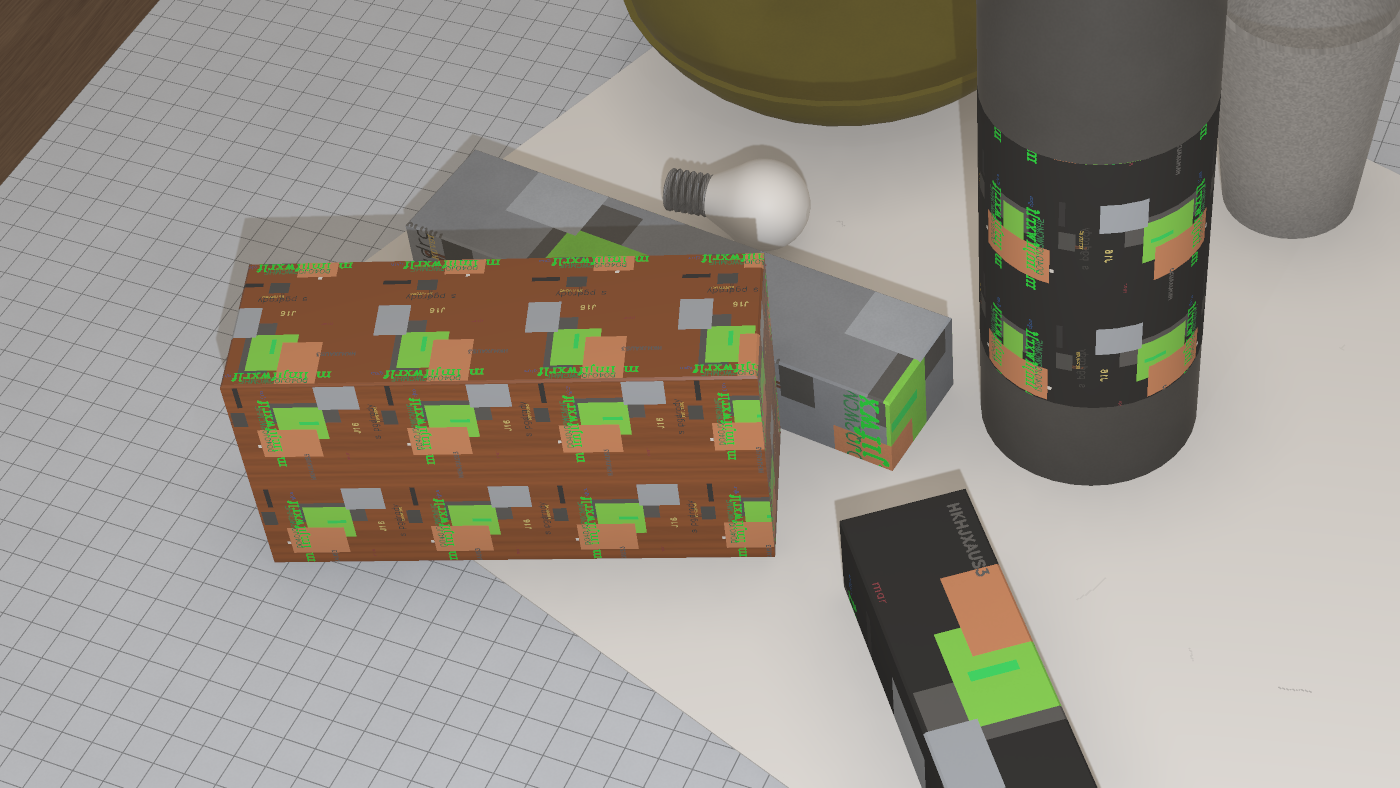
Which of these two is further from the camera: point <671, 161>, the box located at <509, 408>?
Point <671, 161>
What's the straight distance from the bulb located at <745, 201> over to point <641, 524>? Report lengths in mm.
150 mm
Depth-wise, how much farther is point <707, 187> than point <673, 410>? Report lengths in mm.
145 mm
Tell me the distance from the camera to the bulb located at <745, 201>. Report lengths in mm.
1001 mm
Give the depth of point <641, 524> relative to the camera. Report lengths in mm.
913 mm
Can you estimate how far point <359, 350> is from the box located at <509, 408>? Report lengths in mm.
53 mm
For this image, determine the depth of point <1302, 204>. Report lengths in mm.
990 mm
